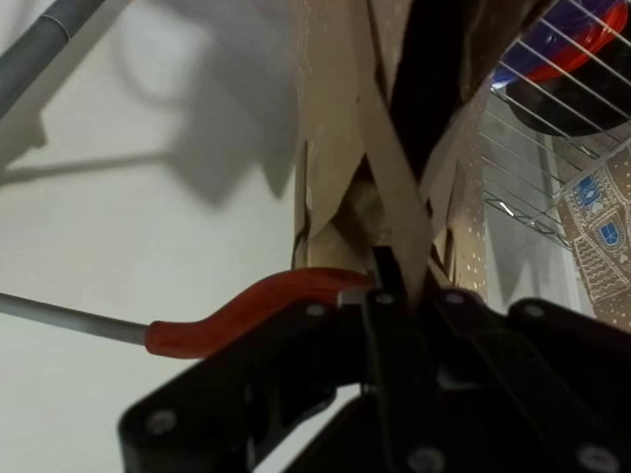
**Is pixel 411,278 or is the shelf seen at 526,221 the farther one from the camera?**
shelf seen at 526,221

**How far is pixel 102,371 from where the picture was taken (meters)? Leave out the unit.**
0.46

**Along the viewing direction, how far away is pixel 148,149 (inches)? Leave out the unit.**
23

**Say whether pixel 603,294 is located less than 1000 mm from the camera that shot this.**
yes

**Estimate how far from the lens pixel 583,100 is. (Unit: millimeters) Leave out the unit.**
774

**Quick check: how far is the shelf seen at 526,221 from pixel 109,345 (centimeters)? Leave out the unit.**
62

